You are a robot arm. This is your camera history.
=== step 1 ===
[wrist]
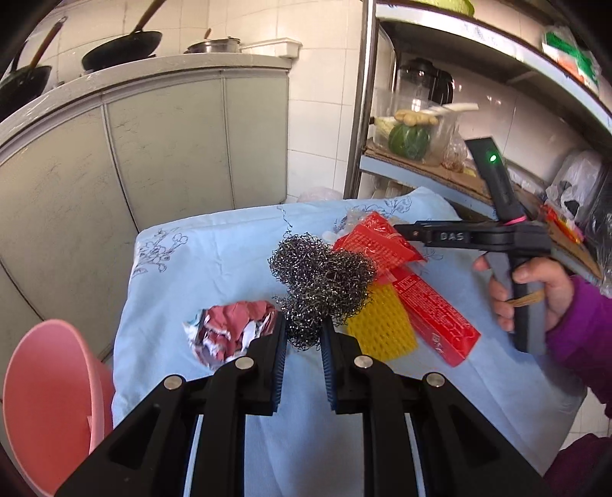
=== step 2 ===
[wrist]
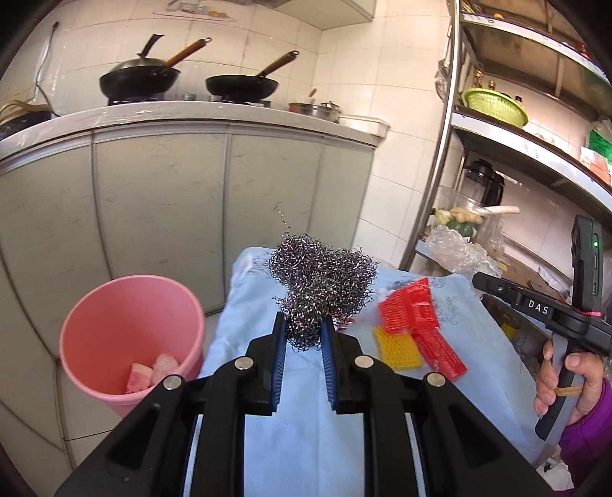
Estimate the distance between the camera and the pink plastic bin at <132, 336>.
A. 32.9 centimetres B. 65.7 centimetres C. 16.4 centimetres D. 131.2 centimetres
A
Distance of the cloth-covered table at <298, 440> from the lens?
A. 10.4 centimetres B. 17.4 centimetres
B
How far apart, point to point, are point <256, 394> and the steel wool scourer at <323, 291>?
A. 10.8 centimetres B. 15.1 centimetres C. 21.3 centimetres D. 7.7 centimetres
D
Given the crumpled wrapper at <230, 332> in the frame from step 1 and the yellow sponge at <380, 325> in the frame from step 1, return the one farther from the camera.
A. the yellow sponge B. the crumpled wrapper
A
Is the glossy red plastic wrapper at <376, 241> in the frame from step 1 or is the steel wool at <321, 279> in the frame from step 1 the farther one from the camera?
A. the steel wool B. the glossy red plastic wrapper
B
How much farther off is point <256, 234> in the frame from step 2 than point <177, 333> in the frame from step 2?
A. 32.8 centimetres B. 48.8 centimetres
B
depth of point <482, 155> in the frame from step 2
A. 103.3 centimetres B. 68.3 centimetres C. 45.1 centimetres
B
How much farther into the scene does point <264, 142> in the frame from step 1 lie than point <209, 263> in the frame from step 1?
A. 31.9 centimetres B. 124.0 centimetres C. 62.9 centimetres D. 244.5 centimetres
C
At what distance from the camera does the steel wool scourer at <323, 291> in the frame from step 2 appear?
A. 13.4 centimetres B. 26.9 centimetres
A
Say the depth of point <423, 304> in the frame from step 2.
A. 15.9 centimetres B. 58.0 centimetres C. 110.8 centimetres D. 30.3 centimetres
D
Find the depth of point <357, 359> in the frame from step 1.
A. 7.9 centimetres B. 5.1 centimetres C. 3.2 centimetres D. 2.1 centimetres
A
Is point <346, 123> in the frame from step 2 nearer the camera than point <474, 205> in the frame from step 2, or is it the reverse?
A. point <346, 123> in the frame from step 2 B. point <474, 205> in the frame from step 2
B
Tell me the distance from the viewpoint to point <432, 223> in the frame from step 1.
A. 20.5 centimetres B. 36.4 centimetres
A
